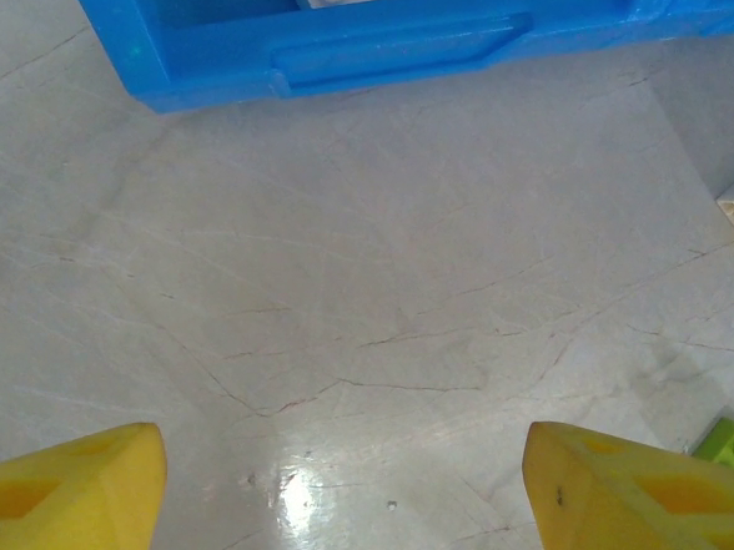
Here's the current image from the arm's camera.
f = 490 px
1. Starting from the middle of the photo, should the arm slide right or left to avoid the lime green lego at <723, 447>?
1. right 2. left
2.
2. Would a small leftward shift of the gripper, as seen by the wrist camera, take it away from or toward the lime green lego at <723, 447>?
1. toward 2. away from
2.
